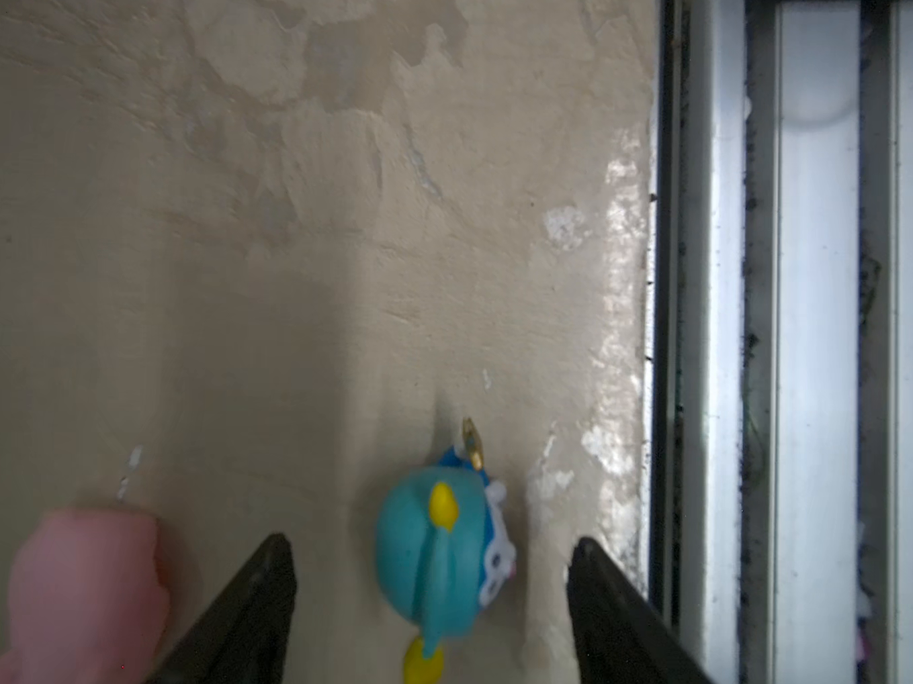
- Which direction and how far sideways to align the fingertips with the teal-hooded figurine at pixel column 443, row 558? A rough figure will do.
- 2mm right.
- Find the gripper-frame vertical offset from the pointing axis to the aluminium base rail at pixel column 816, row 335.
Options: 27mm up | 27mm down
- 27mm up
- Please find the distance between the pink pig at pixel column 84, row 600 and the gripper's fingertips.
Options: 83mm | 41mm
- 83mm
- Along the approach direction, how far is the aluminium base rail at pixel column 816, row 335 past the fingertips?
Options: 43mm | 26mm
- 43mm
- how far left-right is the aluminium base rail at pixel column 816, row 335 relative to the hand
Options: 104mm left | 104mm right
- 104mm right
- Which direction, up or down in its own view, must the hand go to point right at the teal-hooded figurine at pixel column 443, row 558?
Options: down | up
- up
